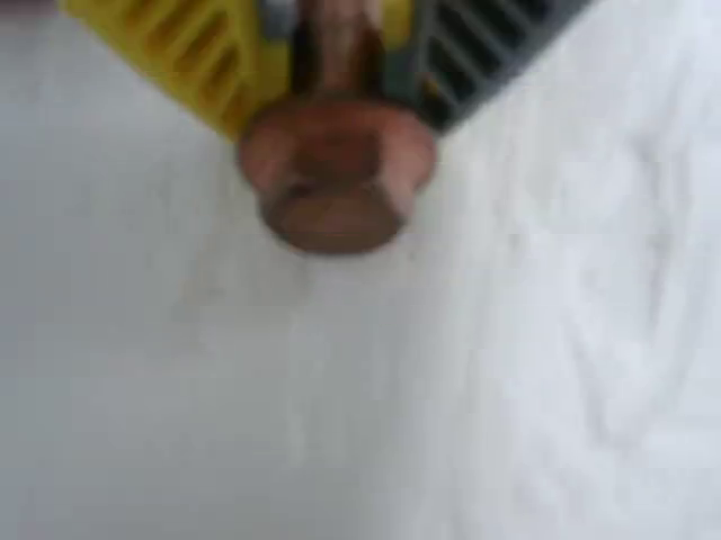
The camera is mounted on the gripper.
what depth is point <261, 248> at 122 mm
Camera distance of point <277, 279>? 125 mm
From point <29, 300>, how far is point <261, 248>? 59 mm
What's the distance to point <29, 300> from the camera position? 126 mm
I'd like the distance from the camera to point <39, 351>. 130 mm
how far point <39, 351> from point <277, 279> 64 mm
